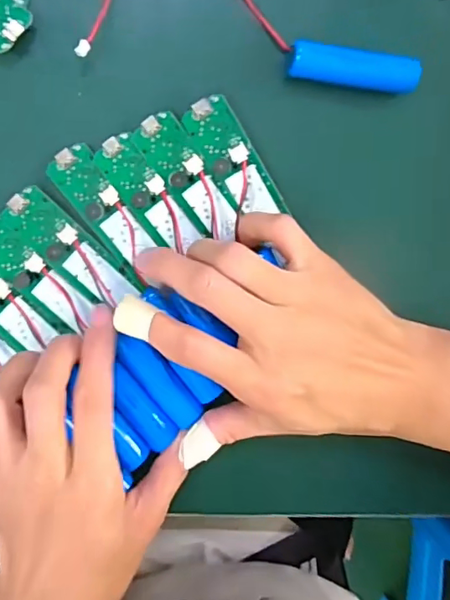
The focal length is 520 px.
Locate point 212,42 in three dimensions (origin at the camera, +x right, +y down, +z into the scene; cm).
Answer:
(-0.7, -14.5, 27.3)

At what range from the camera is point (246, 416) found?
11.33 inches

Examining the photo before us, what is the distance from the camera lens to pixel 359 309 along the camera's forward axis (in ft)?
0.896

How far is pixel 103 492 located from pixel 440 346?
18.1 cm

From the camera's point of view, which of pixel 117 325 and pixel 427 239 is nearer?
pixel 117 325

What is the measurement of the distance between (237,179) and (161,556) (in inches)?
10.88

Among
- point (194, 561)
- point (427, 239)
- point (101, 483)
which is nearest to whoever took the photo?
point (101, 483)

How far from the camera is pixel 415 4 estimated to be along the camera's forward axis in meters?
0.278

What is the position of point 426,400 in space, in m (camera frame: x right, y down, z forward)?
(0.098, 0.047, 0.271)

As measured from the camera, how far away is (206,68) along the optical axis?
27.6cm

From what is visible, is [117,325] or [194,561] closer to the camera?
[117,325]

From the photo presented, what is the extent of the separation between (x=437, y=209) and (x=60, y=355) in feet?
0.750

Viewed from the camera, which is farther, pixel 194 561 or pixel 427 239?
pixel 194 561

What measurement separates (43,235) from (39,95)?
0.077 metres

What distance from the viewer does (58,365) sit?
0.247 metres

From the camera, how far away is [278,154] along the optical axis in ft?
0.953

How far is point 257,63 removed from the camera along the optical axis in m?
0.278

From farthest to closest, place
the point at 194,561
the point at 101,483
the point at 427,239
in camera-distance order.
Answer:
the point at 194,561
the point at 427,239
the point at 101,483

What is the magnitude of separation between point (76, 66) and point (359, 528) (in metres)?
1.213

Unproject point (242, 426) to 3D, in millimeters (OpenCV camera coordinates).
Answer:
(8, 65, 286)

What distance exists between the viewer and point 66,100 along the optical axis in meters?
0.267

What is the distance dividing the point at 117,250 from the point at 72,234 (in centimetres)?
2.6

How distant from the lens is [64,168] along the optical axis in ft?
0.873
